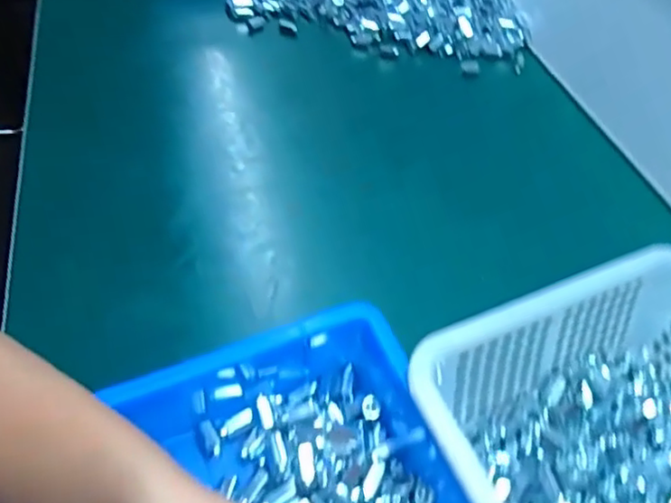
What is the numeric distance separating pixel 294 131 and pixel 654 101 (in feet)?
1.507

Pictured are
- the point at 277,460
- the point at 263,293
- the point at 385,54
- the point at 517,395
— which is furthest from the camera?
the point at 385,54

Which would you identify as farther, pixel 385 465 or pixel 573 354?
pixel 573 354

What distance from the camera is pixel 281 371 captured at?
1.381 ft

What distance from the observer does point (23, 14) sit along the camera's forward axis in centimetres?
139.1

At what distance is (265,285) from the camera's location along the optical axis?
1.554ft

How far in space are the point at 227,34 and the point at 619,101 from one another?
50.0 centimetres

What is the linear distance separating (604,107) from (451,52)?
0.222m

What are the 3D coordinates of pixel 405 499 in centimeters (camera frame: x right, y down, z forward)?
(4.1, 13.9, 36.7)

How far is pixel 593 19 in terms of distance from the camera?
0.718 meters

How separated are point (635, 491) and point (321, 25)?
587 mm

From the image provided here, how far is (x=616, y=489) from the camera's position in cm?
36.4

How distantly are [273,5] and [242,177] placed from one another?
11.48 inches

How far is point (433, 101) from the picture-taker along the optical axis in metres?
0.707

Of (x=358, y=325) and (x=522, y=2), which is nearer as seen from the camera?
(x=358, y=325)

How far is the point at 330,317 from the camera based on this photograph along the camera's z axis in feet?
1.287

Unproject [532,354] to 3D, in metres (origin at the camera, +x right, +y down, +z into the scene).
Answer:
(0.130, 0.065, 0.404)

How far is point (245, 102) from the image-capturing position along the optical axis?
70.2 centimetres

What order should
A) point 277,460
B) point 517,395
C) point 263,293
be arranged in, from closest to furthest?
point 277,460 < point 517,395 < point 263,293

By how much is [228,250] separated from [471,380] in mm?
216

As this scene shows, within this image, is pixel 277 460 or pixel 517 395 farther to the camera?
pixel 517 395

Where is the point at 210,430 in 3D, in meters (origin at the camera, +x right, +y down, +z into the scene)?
(-0.075, 0.106, 0.395)

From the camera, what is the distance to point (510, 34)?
733 millimetres
